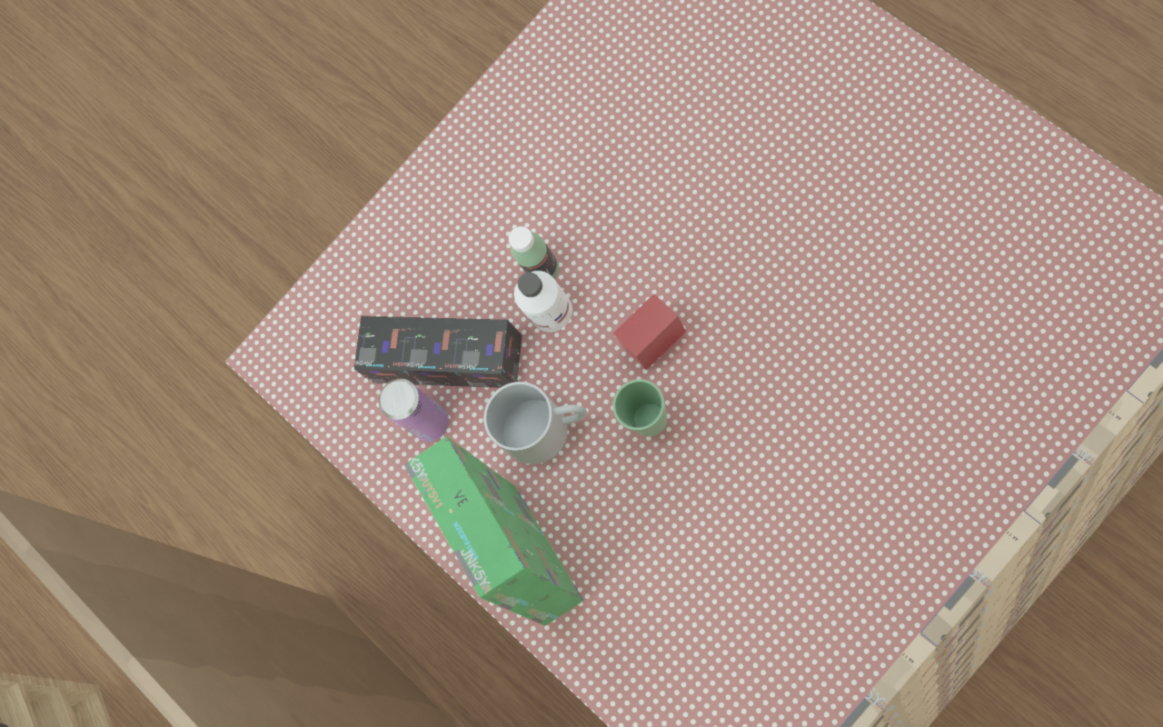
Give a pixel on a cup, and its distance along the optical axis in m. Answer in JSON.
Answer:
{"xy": [641, 407], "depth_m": 1.975}

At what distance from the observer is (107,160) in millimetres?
3370

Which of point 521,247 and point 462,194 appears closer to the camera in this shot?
point 521,247

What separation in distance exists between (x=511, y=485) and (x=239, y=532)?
4.144 feet

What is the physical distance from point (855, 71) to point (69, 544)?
3.954ft

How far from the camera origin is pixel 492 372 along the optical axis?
6.430ft

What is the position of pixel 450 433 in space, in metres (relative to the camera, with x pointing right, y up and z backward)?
(-0.175, -0.094, -2.028)

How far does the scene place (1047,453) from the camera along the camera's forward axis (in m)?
1.849

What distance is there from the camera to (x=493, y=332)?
197.5 cm

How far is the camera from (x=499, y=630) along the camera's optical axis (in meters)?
2.886

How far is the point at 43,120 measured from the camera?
343.7cm

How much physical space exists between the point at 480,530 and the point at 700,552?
1.165 ft

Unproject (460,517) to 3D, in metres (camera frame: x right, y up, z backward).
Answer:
(-0.134, -0.170, -1.685)

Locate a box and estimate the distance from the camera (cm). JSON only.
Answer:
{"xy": [438, 351], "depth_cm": 198.5}

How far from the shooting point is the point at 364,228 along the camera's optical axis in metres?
2.140

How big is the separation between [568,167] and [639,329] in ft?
0.954

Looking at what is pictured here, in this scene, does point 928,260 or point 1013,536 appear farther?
point 928,260

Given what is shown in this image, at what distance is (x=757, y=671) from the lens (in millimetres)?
1856

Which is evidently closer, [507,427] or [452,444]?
[452,444]
